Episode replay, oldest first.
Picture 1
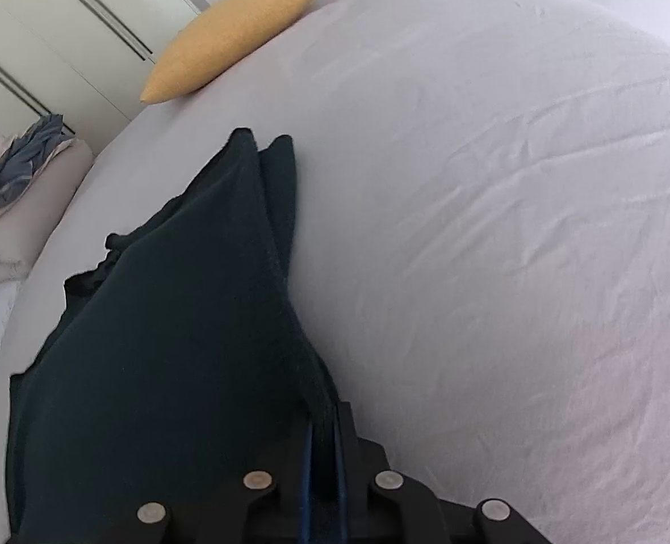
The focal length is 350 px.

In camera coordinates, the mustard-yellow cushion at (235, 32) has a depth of 0.504 m.
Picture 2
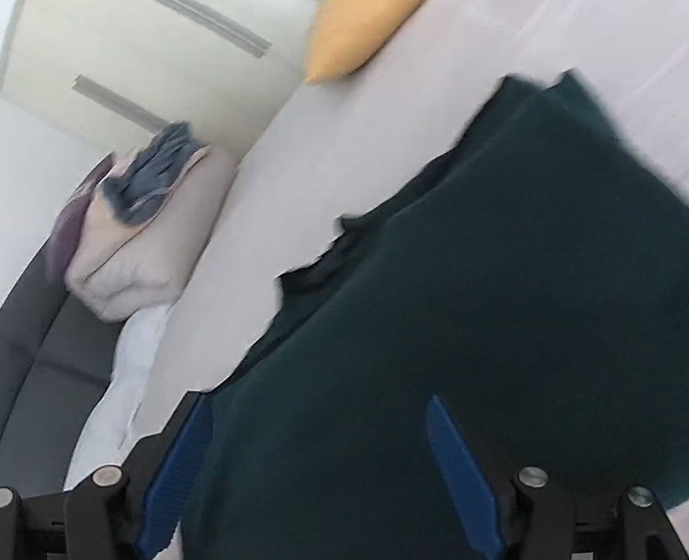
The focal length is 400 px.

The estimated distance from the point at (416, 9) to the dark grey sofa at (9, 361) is 1.793 m.
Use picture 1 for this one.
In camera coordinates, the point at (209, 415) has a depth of 0.143 m.
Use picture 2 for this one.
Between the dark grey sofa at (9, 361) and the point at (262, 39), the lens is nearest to the dark grey sofa at (9, 361).
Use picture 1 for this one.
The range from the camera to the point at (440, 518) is 0.057 m.
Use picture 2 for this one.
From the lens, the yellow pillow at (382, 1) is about 0.516 m away.
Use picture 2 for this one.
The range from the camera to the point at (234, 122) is 2.475 m.
